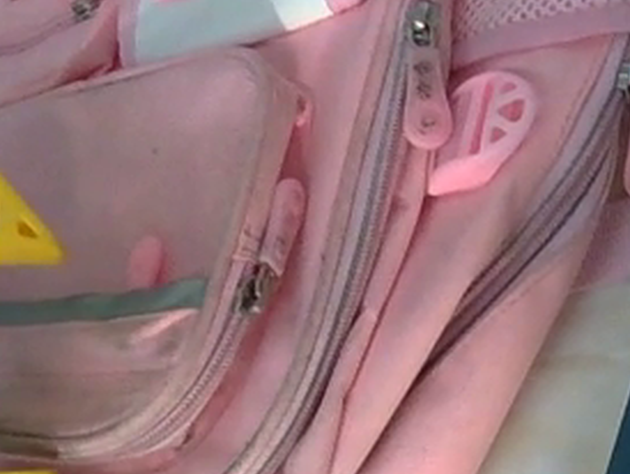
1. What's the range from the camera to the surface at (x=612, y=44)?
Around 25.0 cm.
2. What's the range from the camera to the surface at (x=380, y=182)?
Around 26.5 cm.
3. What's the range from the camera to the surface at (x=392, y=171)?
Around 26.6 cm.
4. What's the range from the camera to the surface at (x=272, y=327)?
Around 26.6 cm.
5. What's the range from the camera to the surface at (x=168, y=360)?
Around 26.5 cm.
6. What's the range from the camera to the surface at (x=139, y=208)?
Around 30.0 cm.
